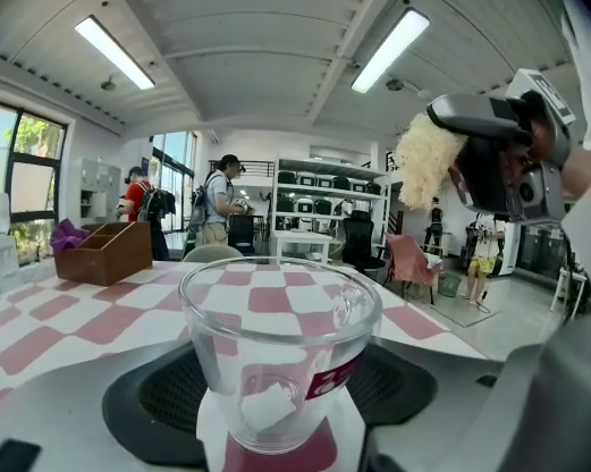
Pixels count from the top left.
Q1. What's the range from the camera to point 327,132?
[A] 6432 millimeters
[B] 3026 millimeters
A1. B

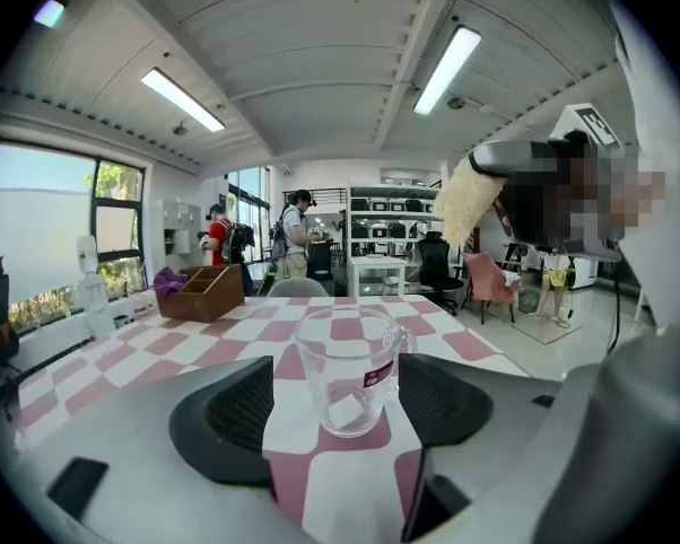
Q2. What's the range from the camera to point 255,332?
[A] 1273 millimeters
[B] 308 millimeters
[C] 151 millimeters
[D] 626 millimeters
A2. B

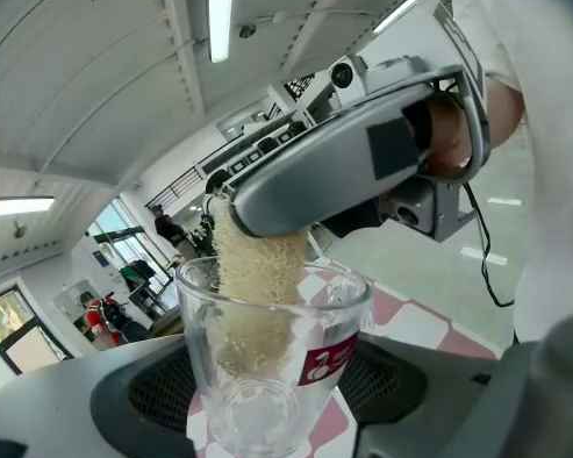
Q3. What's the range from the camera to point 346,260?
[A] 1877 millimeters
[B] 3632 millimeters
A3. A

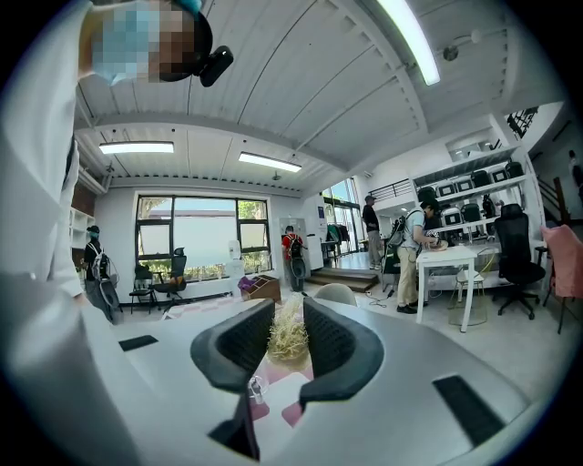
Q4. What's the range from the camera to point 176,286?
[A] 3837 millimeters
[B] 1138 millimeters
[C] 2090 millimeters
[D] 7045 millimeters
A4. C

